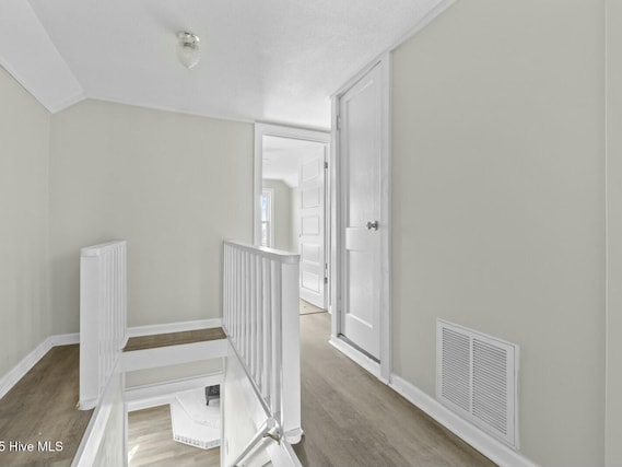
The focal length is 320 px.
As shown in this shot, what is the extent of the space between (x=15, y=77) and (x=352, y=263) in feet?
8.38

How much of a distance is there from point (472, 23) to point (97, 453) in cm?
287

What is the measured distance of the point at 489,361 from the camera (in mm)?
1394

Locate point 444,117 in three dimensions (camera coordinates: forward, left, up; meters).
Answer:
(1.63, -0.69, 0.60)

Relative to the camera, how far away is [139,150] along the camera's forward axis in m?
2.88

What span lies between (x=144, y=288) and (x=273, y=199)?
11.3 feet

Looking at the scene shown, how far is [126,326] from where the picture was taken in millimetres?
2792

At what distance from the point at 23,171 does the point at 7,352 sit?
1171 mm

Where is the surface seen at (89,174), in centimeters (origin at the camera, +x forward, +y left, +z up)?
(272, 189, 50)

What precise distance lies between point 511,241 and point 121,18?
7.45 ft

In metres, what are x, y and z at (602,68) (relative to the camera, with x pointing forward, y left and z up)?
(1.02, -0.95, 0.54)

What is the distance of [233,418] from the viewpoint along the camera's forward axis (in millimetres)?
2661

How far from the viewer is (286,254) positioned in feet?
5.07

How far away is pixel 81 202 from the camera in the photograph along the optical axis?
2.70 metres

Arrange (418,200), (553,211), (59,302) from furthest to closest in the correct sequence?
(59,302), (418,200), (553,211)

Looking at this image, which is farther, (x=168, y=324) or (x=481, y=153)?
(x=168, y=324)

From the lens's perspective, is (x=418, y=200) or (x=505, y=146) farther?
(x=418, y=200)

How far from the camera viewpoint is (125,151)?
9.28ft

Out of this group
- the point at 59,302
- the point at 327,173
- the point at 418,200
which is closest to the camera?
the point at 418,200

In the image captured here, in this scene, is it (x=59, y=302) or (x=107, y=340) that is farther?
(x=59, y=302)

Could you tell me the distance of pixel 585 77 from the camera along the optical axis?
1.07 metres

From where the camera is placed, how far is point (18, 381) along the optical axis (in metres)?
2.05

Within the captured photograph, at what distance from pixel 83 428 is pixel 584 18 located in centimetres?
275
